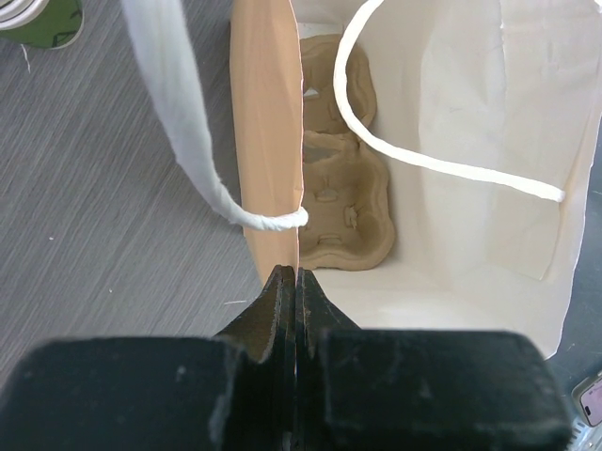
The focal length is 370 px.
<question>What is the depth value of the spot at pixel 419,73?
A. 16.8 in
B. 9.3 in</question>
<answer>B.</answer>
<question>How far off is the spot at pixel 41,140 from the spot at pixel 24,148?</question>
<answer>0.6 in.</answer>
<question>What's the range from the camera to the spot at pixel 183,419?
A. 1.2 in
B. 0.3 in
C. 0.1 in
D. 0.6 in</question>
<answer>A.</answer>
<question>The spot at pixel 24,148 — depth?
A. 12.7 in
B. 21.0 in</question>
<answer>A.</answer>
